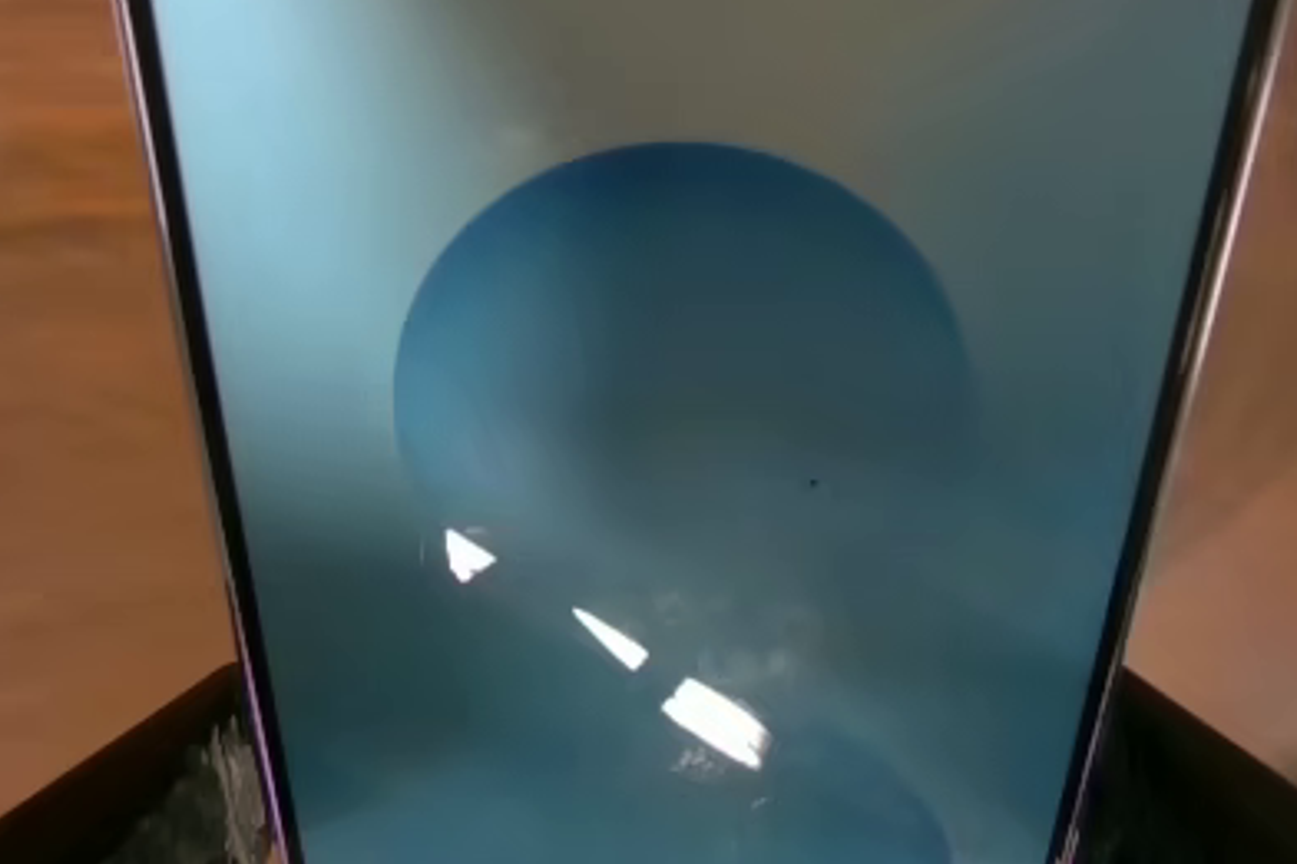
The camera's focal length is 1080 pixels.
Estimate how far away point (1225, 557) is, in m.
0.352
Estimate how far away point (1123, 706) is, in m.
0.083
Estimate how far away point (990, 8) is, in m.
0.066
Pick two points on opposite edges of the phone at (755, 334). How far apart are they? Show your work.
Real span ~ 7.1 cm
Edge pixels: (183, 334), (1199, 334)
Apparent span = 1199 - 183 = 1016 px
